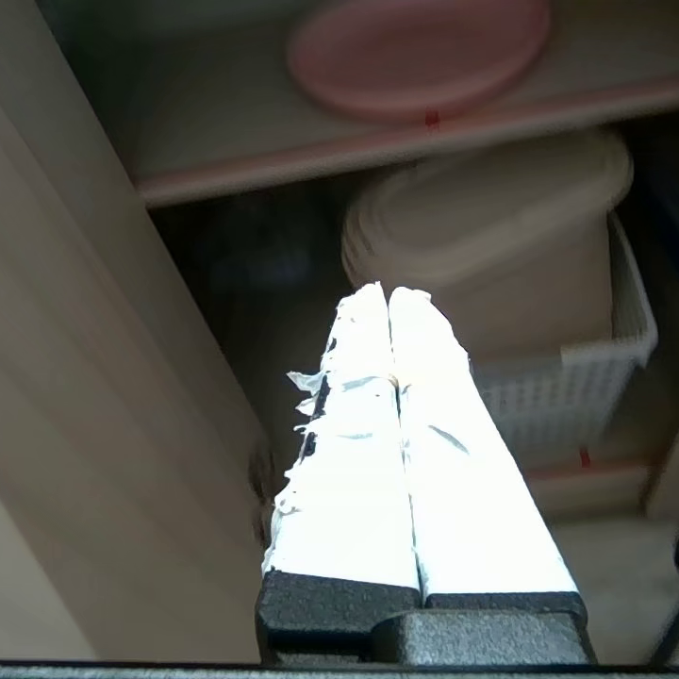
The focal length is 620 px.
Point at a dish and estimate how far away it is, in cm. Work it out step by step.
Location: (418, 54)
Edge pixels: (287, 62), (533, 62)
Apparent size = 533 - 287 = 246 px
Actual size ≈ 18.8 cm
Distance = focal length * actual size / apparent size = 620 * 18.8 / 246 = 47.4 cm
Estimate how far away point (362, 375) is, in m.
0.098
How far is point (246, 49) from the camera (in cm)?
55.7
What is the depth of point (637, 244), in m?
0.687
